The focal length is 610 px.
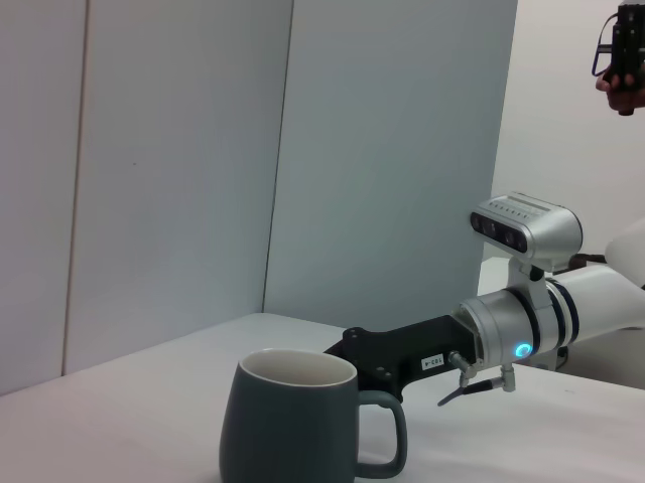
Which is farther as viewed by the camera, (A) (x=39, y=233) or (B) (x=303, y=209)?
(B) (x=303, y=209)

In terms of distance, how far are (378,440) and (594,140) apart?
1990mm

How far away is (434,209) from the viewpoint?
970 mm

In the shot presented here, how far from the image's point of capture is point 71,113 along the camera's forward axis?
54.0 centimetres

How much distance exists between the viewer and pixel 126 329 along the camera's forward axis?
2.162 feet

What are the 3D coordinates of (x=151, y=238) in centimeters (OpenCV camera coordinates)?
(-17.8, -0.6, 66.9)

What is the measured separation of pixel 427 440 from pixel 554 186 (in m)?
1.928

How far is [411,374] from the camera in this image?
0.486 meters

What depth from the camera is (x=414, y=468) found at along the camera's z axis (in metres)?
0.469

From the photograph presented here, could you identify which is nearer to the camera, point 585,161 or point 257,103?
point 257,103

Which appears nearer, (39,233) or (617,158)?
(39,233)

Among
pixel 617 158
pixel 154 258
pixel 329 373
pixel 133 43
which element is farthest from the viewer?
pixel 617 158

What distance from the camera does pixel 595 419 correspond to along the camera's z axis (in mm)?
617

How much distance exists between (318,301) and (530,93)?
1.642 metres

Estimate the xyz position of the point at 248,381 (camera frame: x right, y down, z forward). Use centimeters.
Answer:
(-4.0, 8.3, 36.9)

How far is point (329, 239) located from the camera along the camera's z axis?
3.091 ft

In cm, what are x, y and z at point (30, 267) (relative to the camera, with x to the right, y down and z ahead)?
(-24.5, 2.0, 53.2)

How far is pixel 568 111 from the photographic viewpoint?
221.4 centimetres

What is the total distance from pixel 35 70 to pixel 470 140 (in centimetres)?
65.8

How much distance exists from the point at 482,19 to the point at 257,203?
445 mm

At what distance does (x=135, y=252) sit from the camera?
2.130 ft

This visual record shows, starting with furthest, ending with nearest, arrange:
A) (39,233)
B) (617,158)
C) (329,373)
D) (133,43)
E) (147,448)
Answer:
(617,158)
(133,43)
(39,233)
(147,448)
(329,373)

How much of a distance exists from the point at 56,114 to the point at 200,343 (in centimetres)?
32.8
